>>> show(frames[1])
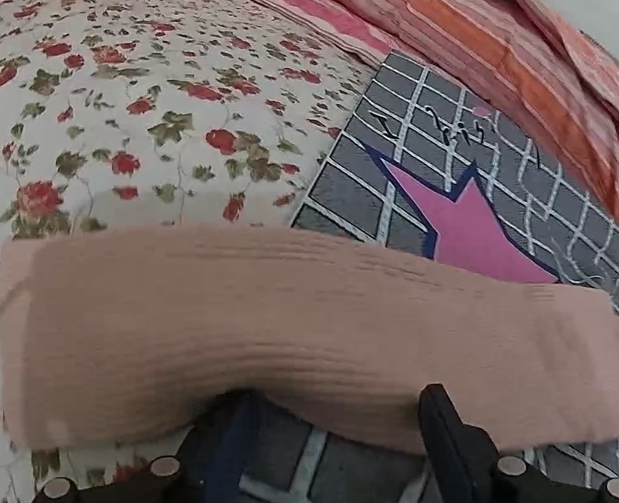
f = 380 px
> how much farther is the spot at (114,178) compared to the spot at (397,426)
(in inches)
1.2 inches
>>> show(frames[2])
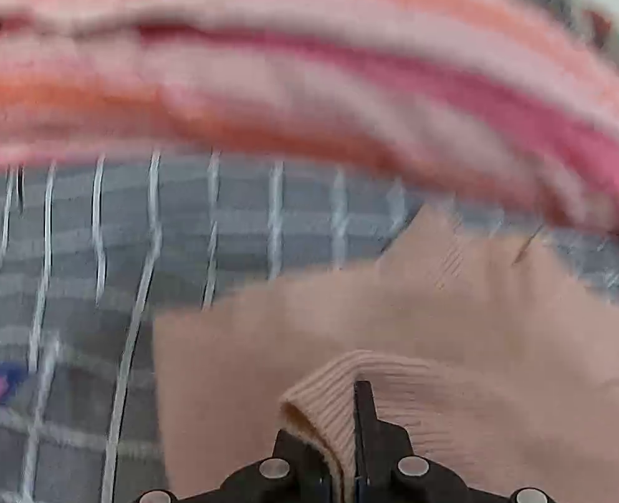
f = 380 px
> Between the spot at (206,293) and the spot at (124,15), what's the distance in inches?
9.5 inches
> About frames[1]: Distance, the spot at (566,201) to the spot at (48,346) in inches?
16.4 inches
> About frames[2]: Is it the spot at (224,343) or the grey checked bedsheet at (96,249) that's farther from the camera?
the grey checked bedsheet at (96,249)
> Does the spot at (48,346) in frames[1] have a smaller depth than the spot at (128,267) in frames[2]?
yes
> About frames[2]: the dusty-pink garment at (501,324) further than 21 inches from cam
no
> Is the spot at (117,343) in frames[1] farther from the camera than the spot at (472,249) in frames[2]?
no
